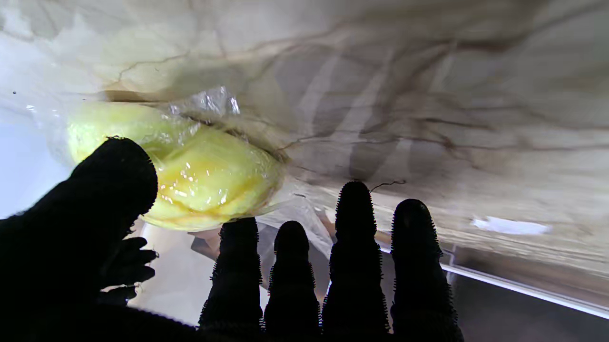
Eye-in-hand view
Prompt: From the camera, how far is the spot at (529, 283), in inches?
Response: From the lens, the spot at (529, 283) is about 16.3 inches away.

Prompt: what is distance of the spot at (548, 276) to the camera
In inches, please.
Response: Looking through the camera, the spot at (548, 276) is about 15.3 inches away.

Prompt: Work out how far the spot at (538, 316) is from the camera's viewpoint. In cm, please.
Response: Seen from the camera, the spot at (538, 316) lies at a depth of 42.5 centimetres.

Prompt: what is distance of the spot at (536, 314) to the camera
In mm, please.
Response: The spot at (536, 314) has a depth from the camera of 427 millimetres.

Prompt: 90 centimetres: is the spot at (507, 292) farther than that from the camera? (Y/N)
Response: N

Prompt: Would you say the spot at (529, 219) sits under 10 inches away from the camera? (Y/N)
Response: Y

